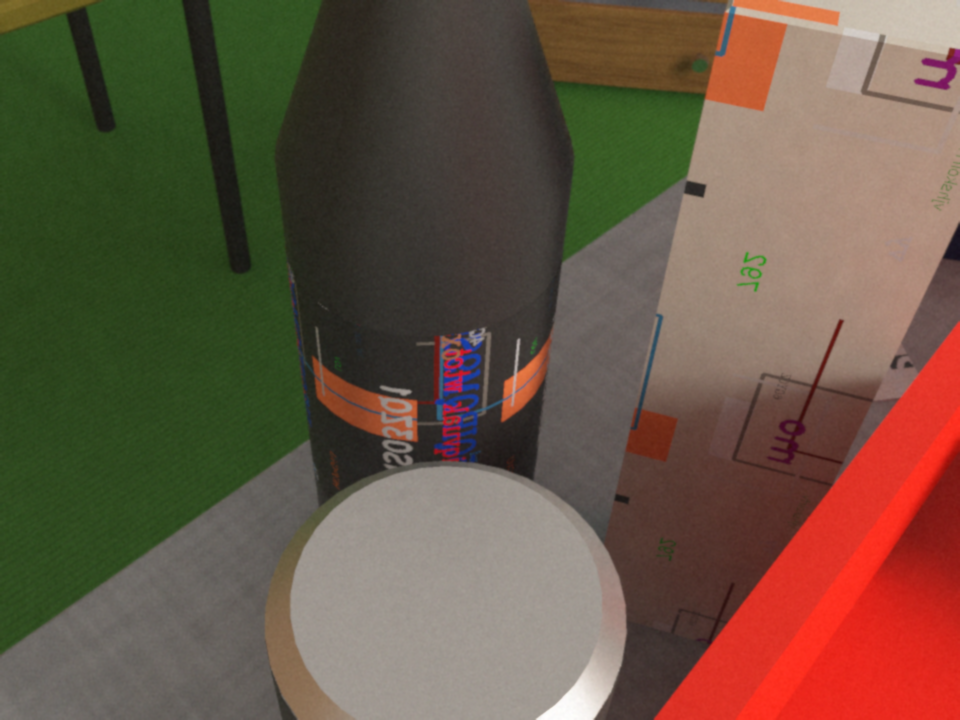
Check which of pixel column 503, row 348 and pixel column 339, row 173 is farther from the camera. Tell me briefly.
Pixel column 503, row 348 is the farther one.

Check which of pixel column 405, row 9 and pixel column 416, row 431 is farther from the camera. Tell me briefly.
Pixel column 416, row 431 is the farther one.

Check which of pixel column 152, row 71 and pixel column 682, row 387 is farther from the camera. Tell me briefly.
Pixel column 152, row 71 is the farther one.

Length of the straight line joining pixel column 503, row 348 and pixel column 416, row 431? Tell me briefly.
I'd say 29 millimeters.

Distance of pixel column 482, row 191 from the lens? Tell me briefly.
That's 198 millimeters.

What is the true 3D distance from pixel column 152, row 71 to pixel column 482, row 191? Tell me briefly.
About 1684 millimeters.

